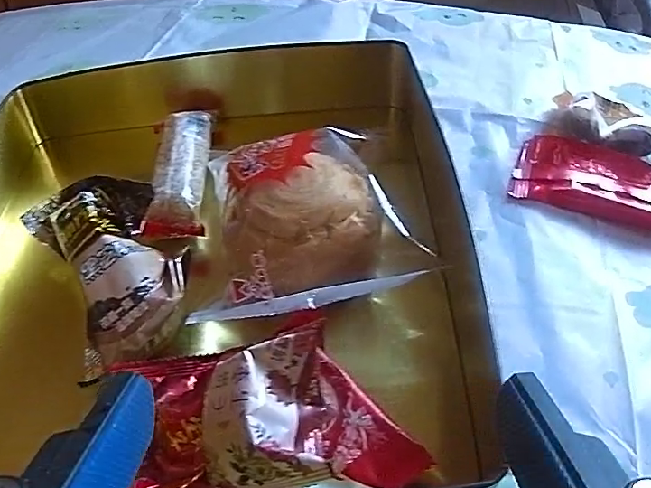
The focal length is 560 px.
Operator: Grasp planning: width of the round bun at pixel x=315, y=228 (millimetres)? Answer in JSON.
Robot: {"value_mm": 71}
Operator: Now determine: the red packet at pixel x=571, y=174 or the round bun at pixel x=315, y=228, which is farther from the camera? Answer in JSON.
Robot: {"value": "red packet"}
